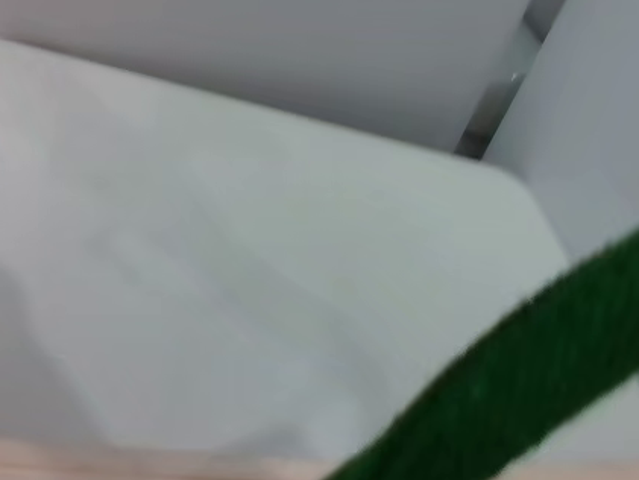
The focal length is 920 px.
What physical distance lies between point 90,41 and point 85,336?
1.057ft

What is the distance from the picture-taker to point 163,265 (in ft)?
1.499

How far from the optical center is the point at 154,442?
36.8cm

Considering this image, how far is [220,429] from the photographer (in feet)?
1.264

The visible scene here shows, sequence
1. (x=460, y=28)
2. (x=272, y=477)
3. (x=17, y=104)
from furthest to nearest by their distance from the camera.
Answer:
(x=460, y=28)
(x=17, y=104)
(x=272, y=477)

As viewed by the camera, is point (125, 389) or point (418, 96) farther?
point (418, 96)

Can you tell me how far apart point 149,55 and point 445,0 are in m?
0.228

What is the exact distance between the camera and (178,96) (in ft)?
1.981

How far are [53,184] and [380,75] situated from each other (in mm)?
328

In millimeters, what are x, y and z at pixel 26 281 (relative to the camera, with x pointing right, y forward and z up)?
(-132, 410, -19)

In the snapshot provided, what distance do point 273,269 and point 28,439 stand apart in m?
0.175

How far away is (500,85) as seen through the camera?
0.764 metres

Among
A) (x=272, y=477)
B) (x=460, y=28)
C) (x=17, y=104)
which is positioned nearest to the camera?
(x=272, y=477)

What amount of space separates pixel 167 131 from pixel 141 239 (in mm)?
116

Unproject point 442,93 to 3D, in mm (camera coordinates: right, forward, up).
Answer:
(99, 750, 118)

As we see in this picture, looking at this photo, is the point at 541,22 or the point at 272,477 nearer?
the point at 272,477

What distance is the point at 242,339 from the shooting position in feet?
1.424

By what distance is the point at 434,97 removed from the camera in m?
0.750

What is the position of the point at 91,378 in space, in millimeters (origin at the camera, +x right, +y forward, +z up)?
(-95, 380, -58)

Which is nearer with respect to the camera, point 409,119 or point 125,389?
point 125,389

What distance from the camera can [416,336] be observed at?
1.594ft

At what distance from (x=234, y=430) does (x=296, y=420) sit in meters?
0.032

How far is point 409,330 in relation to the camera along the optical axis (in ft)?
1.603
